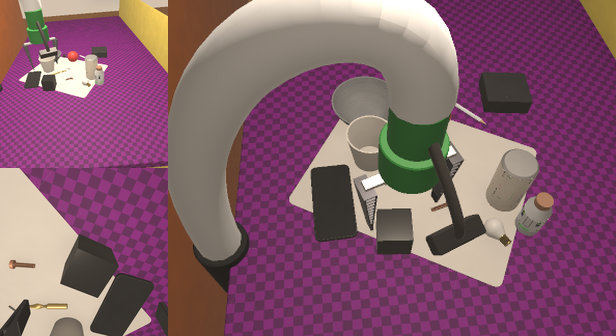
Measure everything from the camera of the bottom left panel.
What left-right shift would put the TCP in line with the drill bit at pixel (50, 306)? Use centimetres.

Left 7.5 centimetres

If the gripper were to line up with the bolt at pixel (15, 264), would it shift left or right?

Left

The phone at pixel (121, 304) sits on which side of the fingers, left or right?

Right

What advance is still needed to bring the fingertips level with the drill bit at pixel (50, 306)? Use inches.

About 5.0 inches

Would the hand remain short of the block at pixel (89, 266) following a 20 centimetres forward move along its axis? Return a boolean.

False

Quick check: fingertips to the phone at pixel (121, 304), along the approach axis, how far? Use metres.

About 0.129 metres

